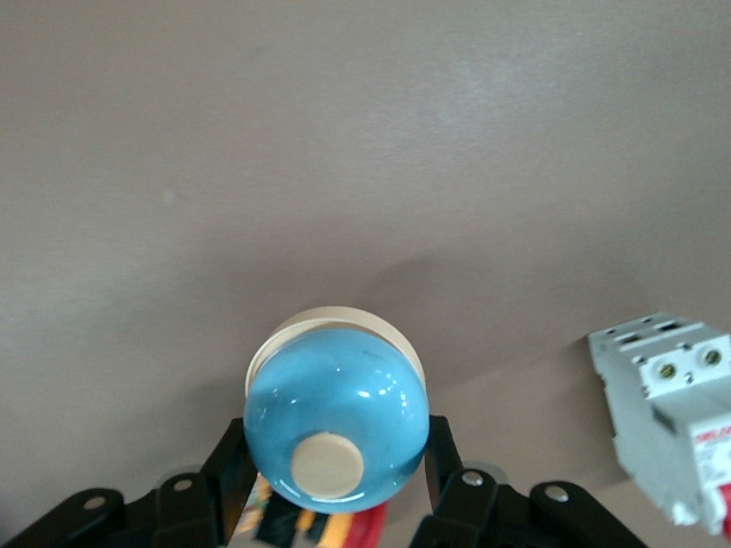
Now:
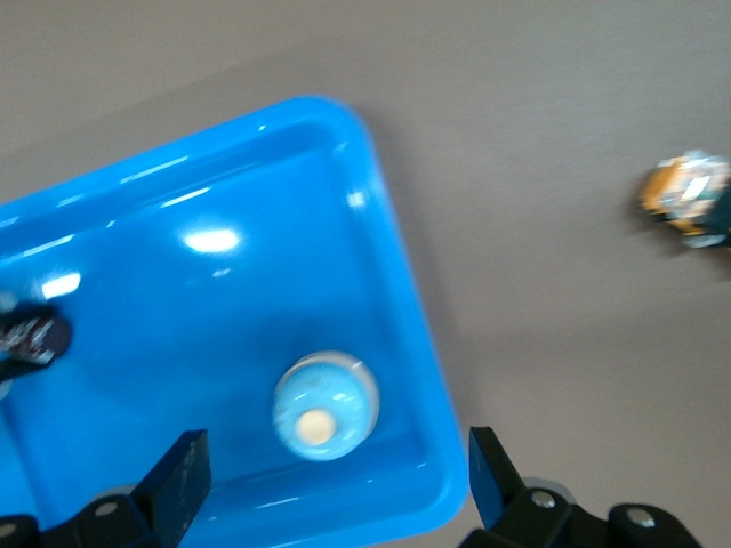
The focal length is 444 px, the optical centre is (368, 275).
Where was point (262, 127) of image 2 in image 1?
out of view
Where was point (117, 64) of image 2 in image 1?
out of view
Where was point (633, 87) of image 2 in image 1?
[190, 354]
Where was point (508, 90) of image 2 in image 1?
[48, 374]
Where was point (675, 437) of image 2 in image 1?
out of view
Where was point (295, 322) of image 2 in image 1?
out of view
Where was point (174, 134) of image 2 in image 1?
out of view
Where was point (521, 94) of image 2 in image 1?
[64, 376]
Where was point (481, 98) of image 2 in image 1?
[19, 387]
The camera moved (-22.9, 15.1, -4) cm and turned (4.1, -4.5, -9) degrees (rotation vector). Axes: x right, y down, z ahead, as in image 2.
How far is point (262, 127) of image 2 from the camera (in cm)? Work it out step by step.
In image 1: out of view, so can't triangulate
Depth ≈ 24.4 cm
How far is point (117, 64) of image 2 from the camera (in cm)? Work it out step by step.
In image 1: out of view, so can't triangulate
Depth ≈ 28.3 cm
